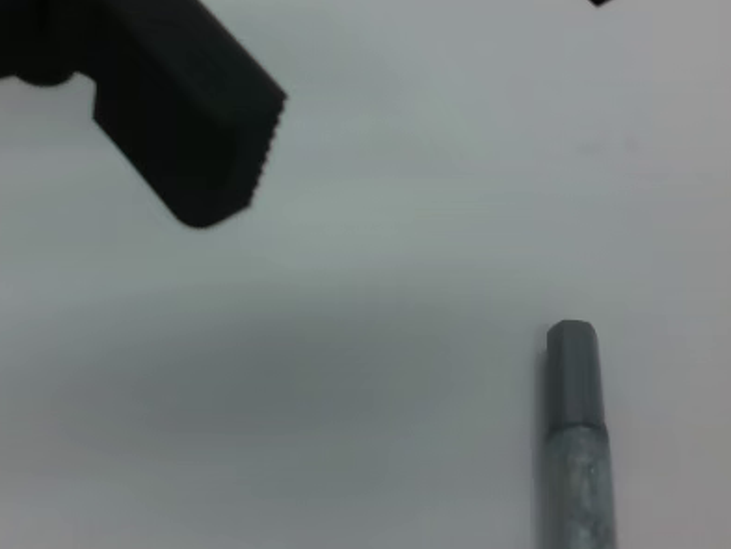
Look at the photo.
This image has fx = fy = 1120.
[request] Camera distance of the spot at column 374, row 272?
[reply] roughly 29.6 centimeters
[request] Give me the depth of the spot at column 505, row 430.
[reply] roughly 26.5 centimeters
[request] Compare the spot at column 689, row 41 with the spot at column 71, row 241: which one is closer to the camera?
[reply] the spot at column 71, row 241
